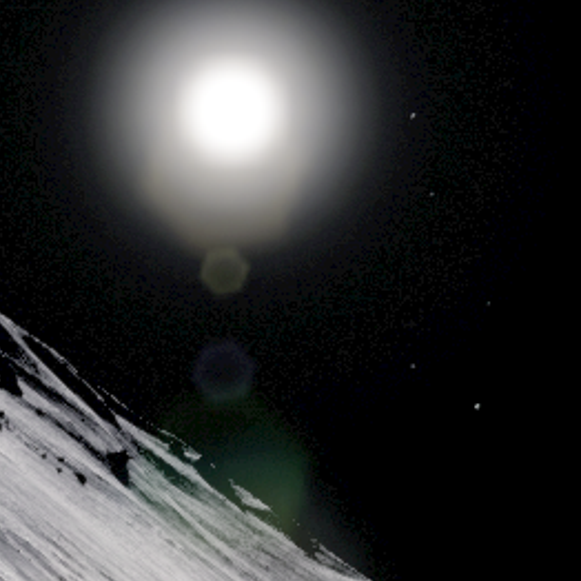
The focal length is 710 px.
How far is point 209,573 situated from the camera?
2778 centimetres

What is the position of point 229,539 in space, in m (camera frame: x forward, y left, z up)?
(71.82, 6.63, -25.96)

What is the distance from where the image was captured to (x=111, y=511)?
920 inches

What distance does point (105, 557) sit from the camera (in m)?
13.0

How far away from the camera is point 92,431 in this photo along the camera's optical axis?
5596 centimetres

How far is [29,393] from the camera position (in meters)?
49.6

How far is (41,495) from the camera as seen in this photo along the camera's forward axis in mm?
14655

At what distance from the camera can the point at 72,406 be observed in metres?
59.8

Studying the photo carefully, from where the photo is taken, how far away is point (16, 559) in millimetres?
7100

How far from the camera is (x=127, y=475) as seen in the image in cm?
4910

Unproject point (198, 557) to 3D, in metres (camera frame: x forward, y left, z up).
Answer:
(31.01, 4.26, -12.06)

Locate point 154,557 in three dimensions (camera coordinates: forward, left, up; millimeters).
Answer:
(19870, 4018, -7773)
